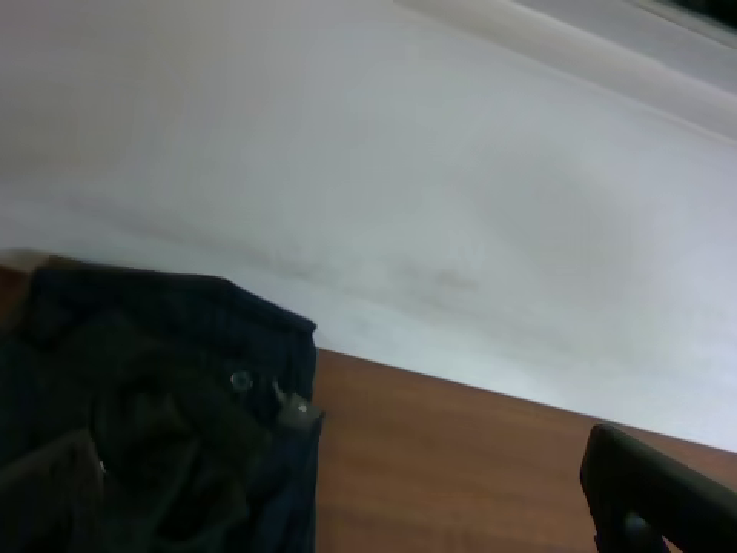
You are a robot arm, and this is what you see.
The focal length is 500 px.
Distance, the wall near (312, 154) to point (28, 437) in mm? Answer: 259 millimetres
Find the depth of point (419, 441). Measure in mm. Answer: 515 millimetres
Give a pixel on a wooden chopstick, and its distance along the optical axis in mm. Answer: not in frame
